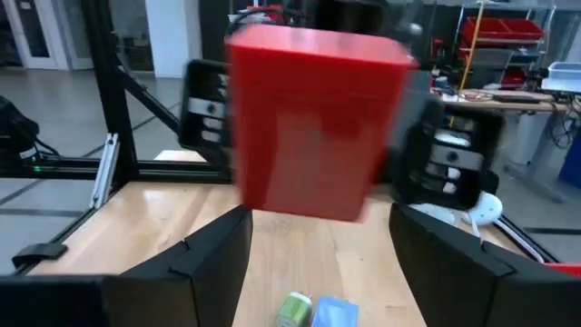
width check, the red block at (318, 80) vs 9 centimeters: is it wider
Return a boolean.

false

Find the distance between the red block at (318, 80) and the camera. (in cm)

7.5 centimeters

